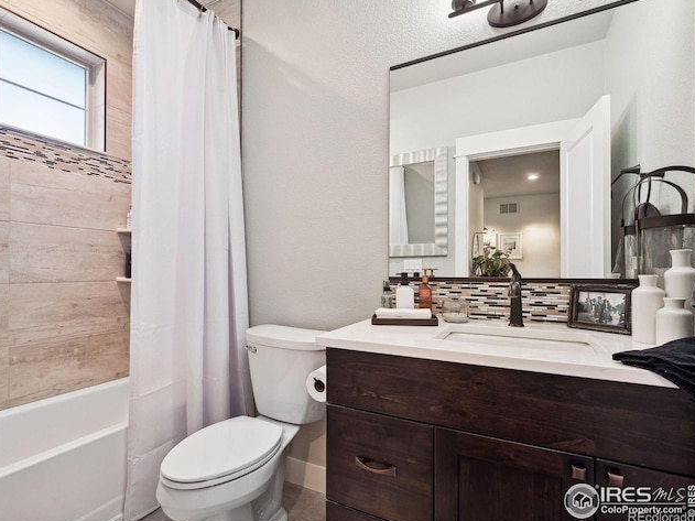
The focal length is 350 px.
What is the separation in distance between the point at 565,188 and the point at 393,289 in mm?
781

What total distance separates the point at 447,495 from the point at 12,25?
9.18 feet

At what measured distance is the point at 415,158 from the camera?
1.58 m

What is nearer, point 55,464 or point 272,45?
point 55,464

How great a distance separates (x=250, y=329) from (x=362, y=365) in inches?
32.1

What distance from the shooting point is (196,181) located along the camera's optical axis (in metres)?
1.75

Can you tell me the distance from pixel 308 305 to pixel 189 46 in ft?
4.68

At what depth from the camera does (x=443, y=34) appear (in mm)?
1539

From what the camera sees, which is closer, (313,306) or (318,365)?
(318,365)

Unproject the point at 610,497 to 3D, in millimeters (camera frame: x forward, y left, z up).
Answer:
(807, -602, -542)

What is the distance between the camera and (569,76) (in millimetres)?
1319

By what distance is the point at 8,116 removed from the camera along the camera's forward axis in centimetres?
176

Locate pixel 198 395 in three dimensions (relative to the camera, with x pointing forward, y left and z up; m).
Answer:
(1.68, 0.71, -0.64)

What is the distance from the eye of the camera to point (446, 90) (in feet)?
5.02

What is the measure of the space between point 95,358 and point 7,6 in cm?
180

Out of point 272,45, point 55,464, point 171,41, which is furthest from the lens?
point 272,45

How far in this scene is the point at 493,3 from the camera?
4.67 feet

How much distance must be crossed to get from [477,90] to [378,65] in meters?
0.49

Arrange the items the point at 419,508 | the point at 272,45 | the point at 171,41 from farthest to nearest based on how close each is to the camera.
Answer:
the point at 272,45, the point at 171,41, the point at 419,508

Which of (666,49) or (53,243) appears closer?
(666,49)

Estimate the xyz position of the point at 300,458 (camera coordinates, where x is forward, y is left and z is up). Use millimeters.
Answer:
(1857, 250, -1045)

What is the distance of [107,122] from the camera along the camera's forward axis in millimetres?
2109

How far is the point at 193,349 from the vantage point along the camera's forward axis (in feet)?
5.50
